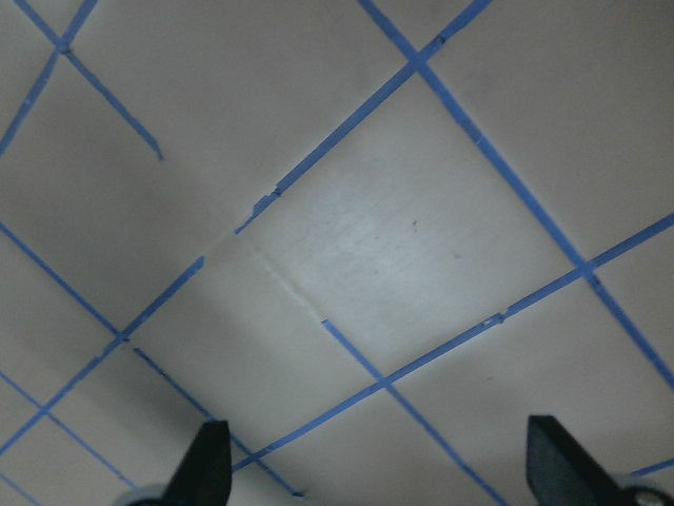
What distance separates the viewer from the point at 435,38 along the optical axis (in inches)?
15.53

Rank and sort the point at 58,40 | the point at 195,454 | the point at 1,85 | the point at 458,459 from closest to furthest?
the point at 195,454 → the point at 58,40 → the point at 1,85 → the point at 458,459

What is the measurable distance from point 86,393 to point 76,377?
0.03 m

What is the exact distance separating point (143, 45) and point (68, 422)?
572 mm

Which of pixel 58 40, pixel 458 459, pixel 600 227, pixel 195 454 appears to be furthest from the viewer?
pixel 458 459

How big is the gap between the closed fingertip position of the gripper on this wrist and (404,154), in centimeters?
32.1

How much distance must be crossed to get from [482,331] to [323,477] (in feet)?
1.04

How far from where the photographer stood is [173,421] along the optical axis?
67.6 cm

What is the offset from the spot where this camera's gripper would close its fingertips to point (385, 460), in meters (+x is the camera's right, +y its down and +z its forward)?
(0.047, 0.203, 0.456)

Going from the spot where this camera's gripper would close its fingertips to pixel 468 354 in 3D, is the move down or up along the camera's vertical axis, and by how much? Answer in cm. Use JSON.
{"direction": "down", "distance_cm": 5.0}

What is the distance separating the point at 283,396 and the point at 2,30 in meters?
0.49

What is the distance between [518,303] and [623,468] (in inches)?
9.58

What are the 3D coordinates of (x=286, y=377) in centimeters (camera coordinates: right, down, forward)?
(-6.3, 15.1, 59.2)

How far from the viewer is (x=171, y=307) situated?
585 millimetres

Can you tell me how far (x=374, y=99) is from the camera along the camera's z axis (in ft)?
1.40

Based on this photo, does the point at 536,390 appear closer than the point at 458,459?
Yes

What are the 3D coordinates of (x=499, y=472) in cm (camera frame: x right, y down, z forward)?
(19.1, 26.1, 58.2)

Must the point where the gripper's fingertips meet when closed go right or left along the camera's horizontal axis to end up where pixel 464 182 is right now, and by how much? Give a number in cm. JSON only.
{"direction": "right", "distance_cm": 10.1}

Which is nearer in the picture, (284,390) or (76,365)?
(284,390)

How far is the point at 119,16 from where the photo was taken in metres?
0.45

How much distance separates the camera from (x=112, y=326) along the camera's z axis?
62.2 cm

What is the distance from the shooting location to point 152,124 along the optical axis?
48.6 cm

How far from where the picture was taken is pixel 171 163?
0.50 metres

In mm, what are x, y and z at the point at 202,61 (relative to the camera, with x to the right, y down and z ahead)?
(-124, -174, 446)

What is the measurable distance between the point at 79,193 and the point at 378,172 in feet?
1.10

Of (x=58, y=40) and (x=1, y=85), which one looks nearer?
(x=58, y=40)

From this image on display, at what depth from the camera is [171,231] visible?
0.54 meters
